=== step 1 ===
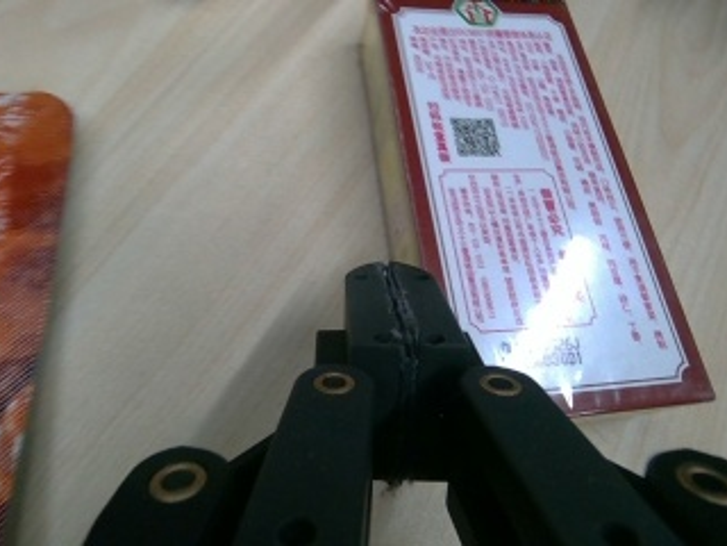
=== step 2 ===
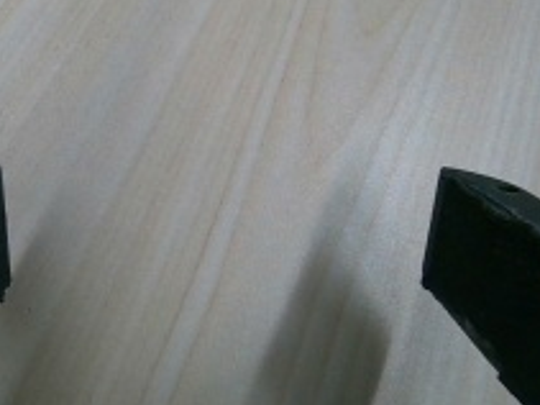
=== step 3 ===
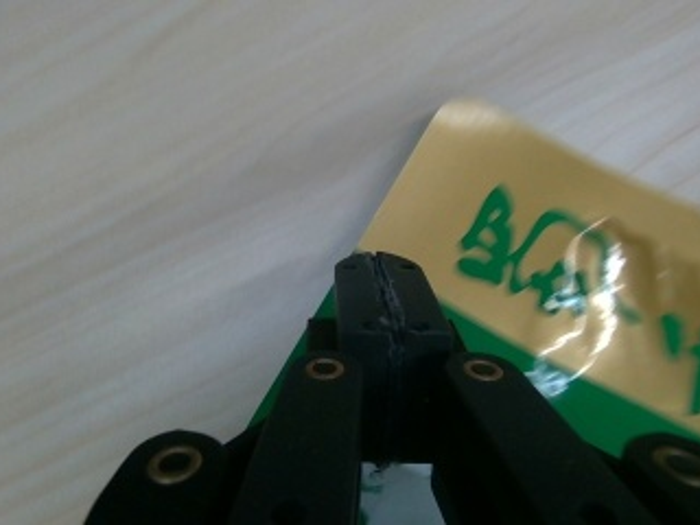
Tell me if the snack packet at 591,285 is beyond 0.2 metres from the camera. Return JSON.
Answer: {"result": false}
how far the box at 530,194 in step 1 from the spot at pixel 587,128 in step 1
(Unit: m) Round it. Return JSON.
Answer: {"result_m": 0.03}
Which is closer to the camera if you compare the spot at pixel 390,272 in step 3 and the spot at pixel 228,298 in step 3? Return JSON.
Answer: {"result": "spot at pixel 390,272 in step 3"}
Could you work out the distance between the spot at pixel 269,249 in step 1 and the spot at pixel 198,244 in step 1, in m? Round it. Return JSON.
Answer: {"result_m": 0.02}
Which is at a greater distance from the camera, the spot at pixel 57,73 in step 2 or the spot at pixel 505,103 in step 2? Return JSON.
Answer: {"result": "spot at pixel 505,103 in step 2"}
